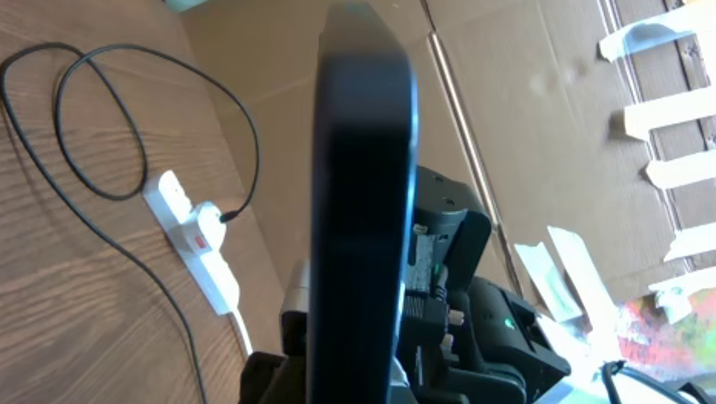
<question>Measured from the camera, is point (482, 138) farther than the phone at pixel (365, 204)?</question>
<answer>Yes.</answer>
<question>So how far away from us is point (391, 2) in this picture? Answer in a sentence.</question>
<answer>I'd estimate 0.953 m.</answer>
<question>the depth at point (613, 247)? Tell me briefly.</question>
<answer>Depth: 0.992 m.</answer>
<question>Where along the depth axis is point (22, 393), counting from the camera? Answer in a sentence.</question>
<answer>The camera is 0.322 m from point (22, 393).</answer>
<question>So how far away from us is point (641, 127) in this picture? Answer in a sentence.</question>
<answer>The depth is 0.959 m.</answer>
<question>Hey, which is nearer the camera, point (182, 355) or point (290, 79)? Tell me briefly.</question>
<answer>Point (182, 355), I think.</answer>
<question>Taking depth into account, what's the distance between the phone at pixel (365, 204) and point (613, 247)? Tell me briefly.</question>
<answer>Somewhere around 1.063 m.</answer>
